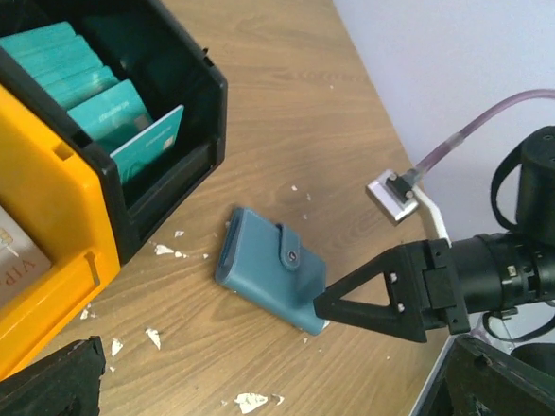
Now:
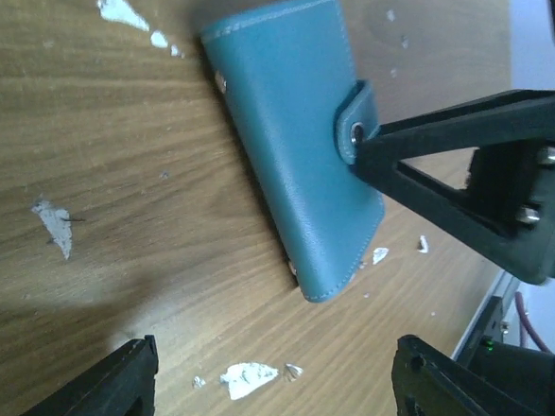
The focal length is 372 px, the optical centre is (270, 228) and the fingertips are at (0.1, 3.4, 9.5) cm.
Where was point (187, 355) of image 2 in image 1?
[215, 388]
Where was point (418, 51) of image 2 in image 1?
[320, 197]
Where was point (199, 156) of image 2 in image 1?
[203, 295]
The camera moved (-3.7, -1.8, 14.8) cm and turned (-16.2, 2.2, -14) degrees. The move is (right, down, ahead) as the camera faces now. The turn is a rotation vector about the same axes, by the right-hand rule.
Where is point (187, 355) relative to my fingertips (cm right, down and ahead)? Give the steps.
Match in image 1: (215, 388)
Lens distortion: small
Without the rotation = (215, 388) rotated by (16.2, -2.2, 14) degrees = (182, 258)
Disparity in y = 258 - 355 = -97 px
Pixels from centre = 258 - 228 = 30 px
Depth = (focal length * move down - pixels from centre * move ahead) / disparity = (372 * (-1.8) - 30 * 14.8) / (-97) = (-669.6 - 444) / (-97) = -1113.6 / (-97) = 11.5 cm
Right of the camera = (x - centre x) * depth / focal length = (187 - 270) * 11.5 / 372 = -2.6 cm
Down from the camera = (y - centre y) * depth / focal length = (355 - 228) * 11.5 / 372 = 3.9 cm
Offset = (right, down, depth) - fingertips = (-2.6, 3.9, 11.5) - (0.1, 3.4, 9.5) = (-2.7, 0.5, 2.0) cm
Between the fingers? maybe
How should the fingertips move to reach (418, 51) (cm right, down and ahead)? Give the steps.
Match in image 1: (320, 197)
Lens distortion: small
Without the rotation = (320, 197) rotated by (16.2, -2.2, 14) degrees = (328, 100)
Disparity in x = 328 - 418 = -90 px
Pixels from centre = 328 - 270 = 58 px
Depth = (focal length * move right - pixels from centre * move ahead) / disparity = (372 * (-3.7) - 58 * 14.8) / (-90) = (-1376.4 - 858.4) / (-90) = -2234.8 / (-90) = 24.8 cm
Right of the camera ~ 10.0 cm
Down from the camera ~ -12.0 cm
Offset = (right, down, depth) - fingertips = (10.0, -12.0, 24.8) - (0.1, 3.4, 9.5) = (9.9, -15.4, 15.3) cm
Between the fingers? no
